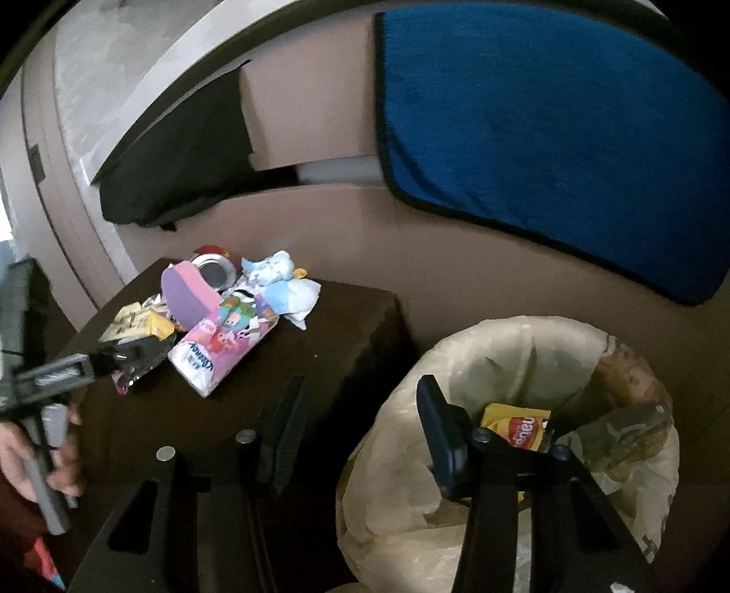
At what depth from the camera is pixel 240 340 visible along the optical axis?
0.798 feet

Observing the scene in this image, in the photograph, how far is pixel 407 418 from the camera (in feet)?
0.520

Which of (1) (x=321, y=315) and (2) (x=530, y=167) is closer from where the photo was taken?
(2) (x=530, y=167)

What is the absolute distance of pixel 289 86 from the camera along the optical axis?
0.626 feet

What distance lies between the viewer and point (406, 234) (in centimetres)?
25.3

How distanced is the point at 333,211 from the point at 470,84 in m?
0.180

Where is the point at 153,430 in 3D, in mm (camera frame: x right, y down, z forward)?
(-203, 119, 198)

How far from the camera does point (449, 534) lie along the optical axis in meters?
0.100

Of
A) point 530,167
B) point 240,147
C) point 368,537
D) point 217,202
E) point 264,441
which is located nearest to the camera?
point 264,441

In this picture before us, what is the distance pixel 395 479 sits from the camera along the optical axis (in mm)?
132

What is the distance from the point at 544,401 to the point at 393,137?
24.9 cm

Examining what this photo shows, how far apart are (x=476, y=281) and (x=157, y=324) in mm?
342

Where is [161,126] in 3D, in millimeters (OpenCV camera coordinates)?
(-285, -258, 258)

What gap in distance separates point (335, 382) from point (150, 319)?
0.231 metres

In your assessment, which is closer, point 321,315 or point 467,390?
point 467,390

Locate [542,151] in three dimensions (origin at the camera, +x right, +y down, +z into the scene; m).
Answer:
(0.125, -0.109, 0.144)

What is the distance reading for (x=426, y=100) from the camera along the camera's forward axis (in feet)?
0.512

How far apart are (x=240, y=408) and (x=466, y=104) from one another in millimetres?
295

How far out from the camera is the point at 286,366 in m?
0.246

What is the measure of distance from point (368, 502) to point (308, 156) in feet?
0.918

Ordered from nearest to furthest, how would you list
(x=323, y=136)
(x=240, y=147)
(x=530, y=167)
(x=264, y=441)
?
(x=264, y=441) → (x=530, y=167) → (x=323, y=136) → (x=240, y=147)

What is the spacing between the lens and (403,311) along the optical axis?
31.5 centimetres

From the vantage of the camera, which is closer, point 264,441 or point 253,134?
point 264,441
